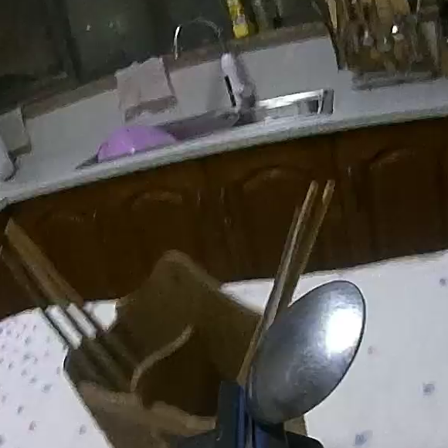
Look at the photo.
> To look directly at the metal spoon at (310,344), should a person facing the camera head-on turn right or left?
left
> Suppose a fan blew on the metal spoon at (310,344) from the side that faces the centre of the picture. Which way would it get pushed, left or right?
right
